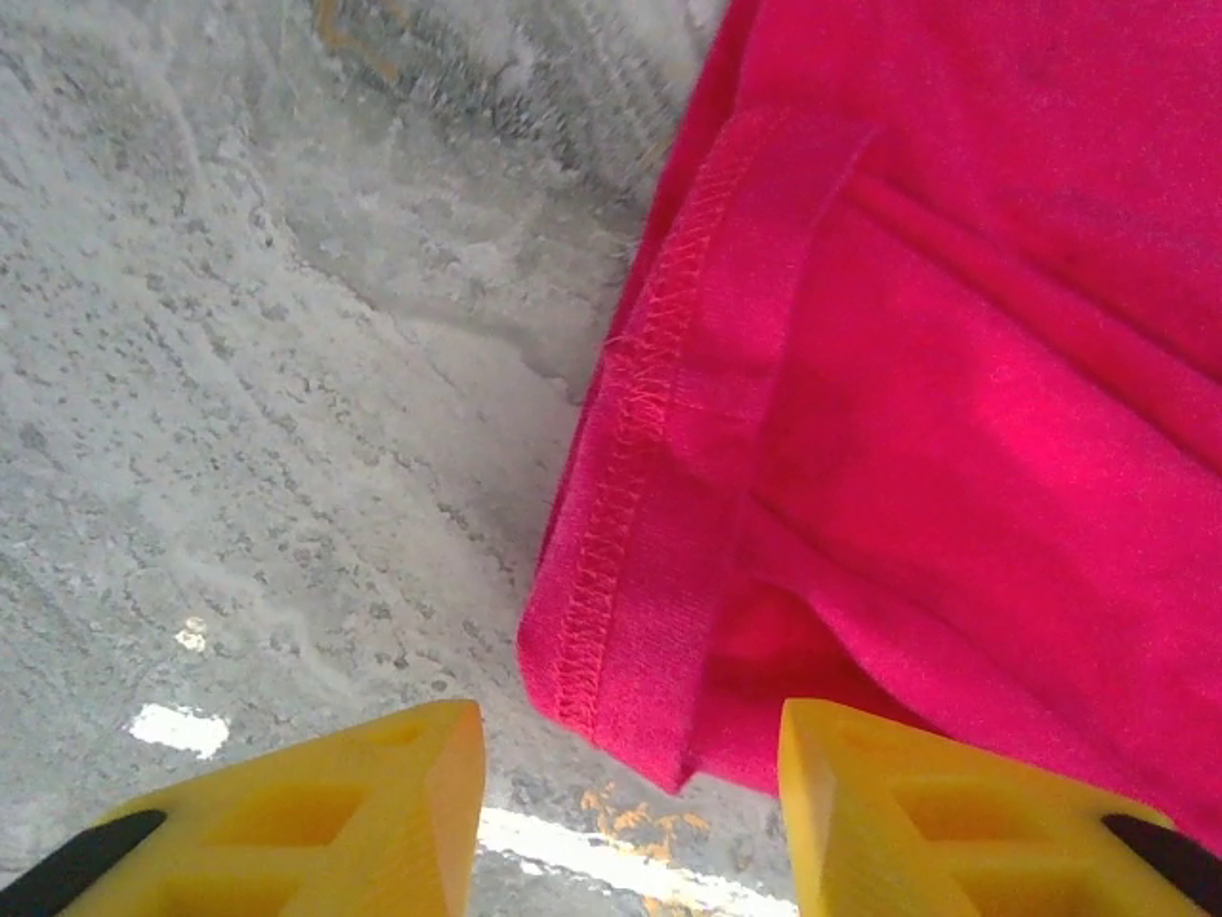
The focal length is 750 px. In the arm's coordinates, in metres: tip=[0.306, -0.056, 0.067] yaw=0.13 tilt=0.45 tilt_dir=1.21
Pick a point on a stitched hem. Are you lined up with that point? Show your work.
Stitched hem: pixel (631, 535)
Going straight down, the gripper lands at: (589, 664)
Offset right in the image ~ 0.007 m
Offset up in the image ~ 0.021 m
Image right, in the arm's axes = (cos(yaw), sin(yaw)) = (cos(0.13), sin(0.13)) = (0.992, 0.130)
Image up, in the arm's axes = (-sin(yaw), cos(yaw)) = (-0.130, 0.992)
Move = offset right * image right + offset up * image up = 0.007 * (0.992, 0.130) + 0.021 * (-0.130, 0.992) = (0.004, 0.022) m
Goal = tip + move = (0.306, -0.056) + (0.004, 0.022) = (0.310, -0.034) m
Distance to move = sqrt(0.004**2 + 0.022**2) = 0.022 m
Lined up (within 0.02 m)? 0.022 >= 0.02, so no
